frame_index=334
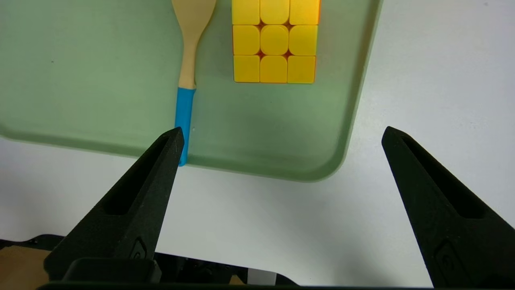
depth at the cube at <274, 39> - 0.169 m
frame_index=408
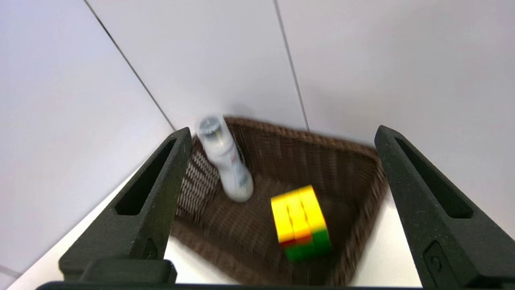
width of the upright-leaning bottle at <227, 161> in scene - 0.042 m
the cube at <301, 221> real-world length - 0.086 m
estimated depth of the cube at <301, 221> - 0.295 m
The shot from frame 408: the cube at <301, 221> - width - 0.055 m
